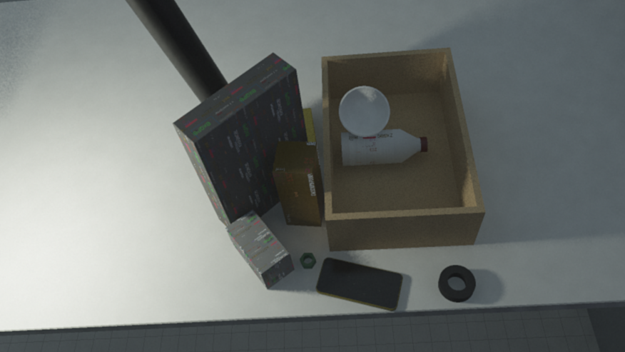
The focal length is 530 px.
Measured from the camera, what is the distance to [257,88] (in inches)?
32.13

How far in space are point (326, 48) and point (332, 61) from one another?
0.20 m

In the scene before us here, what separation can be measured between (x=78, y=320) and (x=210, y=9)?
2.737 feet

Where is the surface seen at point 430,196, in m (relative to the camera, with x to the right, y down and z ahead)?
(0.226, 0.040, 1.023)

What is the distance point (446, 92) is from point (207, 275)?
587 mm

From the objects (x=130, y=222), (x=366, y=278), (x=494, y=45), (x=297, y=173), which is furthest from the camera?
(x=494, y=45)

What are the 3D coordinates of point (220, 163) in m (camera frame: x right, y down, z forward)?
(-0.145, -0.020, 0.839)

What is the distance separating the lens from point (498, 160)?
1058 millimetres

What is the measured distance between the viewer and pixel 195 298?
3.131 ft

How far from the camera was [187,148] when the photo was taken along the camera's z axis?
2.712 feet

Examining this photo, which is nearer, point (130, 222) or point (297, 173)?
point (297, 173)

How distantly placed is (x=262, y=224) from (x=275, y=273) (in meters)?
0.09

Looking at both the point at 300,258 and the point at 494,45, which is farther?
the point at 494,45

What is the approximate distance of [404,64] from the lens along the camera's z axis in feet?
3.60

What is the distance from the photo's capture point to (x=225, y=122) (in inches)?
31.07

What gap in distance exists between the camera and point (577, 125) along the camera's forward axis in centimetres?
108.7

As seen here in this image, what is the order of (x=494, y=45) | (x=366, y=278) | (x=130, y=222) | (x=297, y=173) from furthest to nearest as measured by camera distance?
1. (x=494, y=45)
2. (x=130, y=222)
3. (x=366, y=278)
4. (x=297, y=173)

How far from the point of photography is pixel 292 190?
90.9 centimetres

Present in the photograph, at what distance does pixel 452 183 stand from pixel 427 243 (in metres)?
0.15

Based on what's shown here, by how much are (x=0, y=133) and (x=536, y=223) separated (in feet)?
3.81

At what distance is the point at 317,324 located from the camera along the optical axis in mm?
1731

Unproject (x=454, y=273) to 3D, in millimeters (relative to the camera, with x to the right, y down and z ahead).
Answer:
(244, 169, 921)
